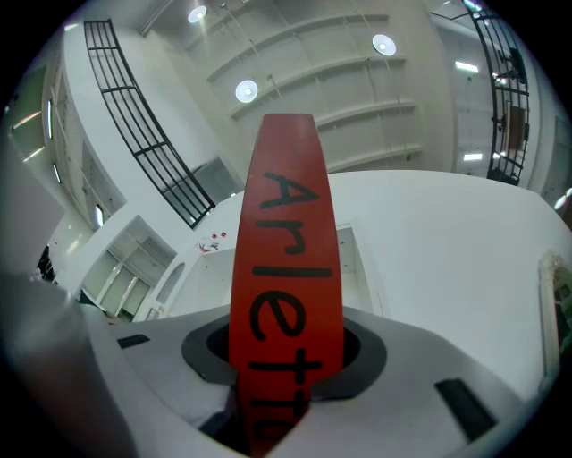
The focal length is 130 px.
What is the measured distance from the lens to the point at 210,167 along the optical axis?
3.360 meters

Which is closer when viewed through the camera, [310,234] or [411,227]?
[310,234]

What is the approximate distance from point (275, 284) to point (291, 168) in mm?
79

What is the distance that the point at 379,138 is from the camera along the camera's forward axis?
3157mm

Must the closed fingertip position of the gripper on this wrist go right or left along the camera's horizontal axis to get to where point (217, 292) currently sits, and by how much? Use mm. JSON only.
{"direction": "left", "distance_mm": 354}

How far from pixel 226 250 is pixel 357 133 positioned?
475.6 centimetres

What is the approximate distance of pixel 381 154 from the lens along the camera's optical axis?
3.399 m

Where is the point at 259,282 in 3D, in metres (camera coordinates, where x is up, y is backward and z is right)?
(-0.025, -0.067, -0.013)

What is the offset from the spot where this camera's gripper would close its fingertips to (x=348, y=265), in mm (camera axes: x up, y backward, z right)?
(-66, -364, 241)

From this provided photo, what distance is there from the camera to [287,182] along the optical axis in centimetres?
8.8

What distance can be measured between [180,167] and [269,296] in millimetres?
3170

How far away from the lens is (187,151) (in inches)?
90.86

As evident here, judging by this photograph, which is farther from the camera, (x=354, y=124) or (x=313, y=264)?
(x=354, y=124)

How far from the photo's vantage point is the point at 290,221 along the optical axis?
7.8 cm

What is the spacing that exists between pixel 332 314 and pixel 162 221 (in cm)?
224.8

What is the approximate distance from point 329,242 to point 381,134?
16.883 feet

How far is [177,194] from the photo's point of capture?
200.1 cm

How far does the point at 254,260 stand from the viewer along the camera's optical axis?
0.071 meters

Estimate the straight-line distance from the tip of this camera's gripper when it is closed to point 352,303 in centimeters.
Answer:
44.7

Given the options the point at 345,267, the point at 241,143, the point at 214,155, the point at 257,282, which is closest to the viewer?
the point at 257,282

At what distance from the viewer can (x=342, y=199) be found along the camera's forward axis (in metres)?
0.920

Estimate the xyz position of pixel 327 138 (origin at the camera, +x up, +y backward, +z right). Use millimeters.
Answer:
(2901, -3539, 1295)

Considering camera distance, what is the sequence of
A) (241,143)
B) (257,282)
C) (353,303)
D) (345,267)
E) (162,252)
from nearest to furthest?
1. (257,282)
2. (353,303)
3. (345,267)
4. (162,252)
5. (241,143)

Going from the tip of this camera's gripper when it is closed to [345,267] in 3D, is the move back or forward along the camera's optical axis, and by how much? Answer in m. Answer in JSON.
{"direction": "forward", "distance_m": 0.373}

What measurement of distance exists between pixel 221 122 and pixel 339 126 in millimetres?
3508

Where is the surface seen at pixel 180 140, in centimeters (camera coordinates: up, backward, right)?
(200.5, -216.5, -225.8)

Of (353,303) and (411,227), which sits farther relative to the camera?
(411,227)
